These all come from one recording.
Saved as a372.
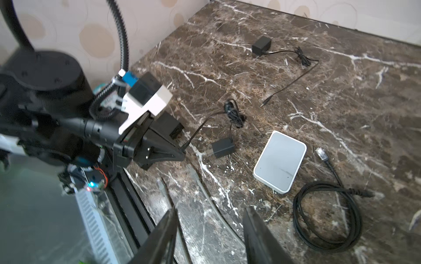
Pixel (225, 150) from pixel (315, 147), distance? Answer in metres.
roughly 0.186 metres
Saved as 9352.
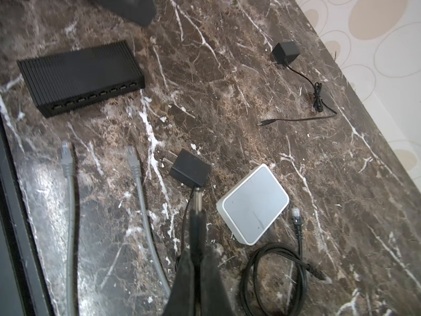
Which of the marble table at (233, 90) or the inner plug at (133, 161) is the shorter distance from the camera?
the inner plug
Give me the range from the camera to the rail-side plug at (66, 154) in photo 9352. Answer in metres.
roughly 0.209 metres
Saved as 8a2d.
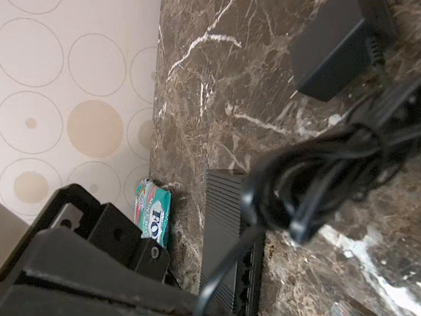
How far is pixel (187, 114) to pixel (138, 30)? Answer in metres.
roughly 0.283 metres
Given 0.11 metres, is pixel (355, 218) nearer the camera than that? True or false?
false
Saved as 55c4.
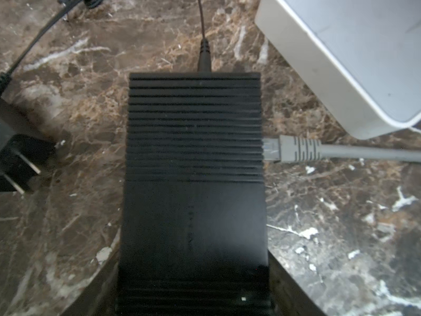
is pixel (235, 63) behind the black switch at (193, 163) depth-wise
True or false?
true
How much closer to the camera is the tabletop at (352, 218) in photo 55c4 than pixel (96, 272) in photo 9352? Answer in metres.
0.083 metres
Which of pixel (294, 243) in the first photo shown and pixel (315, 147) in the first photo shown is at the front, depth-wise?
pixel (294, 243) in the first photo shown
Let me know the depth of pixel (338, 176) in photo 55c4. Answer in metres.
roughly 0.114 metres
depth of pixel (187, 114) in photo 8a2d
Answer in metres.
roughly 0.424 metres
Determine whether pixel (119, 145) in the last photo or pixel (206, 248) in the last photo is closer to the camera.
pixel (206, 248) in the last photo
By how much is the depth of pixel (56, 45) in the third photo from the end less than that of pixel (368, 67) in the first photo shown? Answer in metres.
0.114 metres
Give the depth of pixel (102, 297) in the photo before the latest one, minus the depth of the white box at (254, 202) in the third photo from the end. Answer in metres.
-0.171 metres
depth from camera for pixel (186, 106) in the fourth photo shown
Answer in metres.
roughly 0.083 metres
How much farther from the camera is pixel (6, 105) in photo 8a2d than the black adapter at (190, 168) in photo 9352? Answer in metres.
0.289 metres
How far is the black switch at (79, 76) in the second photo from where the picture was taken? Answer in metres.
roughly 0.225 metres
